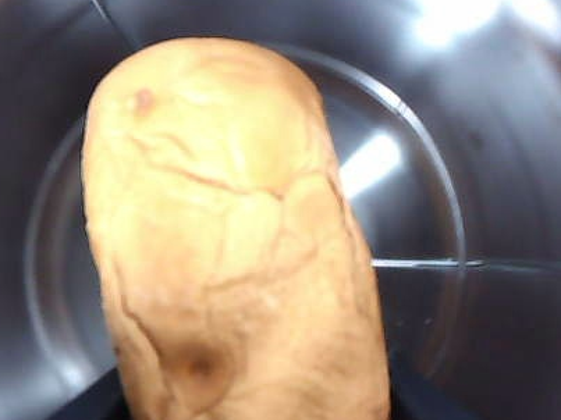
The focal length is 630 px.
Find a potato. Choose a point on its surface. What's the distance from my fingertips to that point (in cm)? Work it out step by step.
Where the fingertips would meet: at (261, 376), depth ≈ 12.3 cm
Potato: at (233, 346), depth ≈ 8.7 cm
Ahead = object depth - fingertip depth = 8.7 - 12.3 = -3.6 cm
Right of the fingertips ≈ -0.4 cm
Down from the fingertips ≈ -1.3 cm
Distance = √(ahead² + right² + down²) = √((-3.6)² + (-0.4)² + (-1.3)²) = 3.8 cm
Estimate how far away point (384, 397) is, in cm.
9.8
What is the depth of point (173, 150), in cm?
9.4
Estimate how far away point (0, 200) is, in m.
0.15
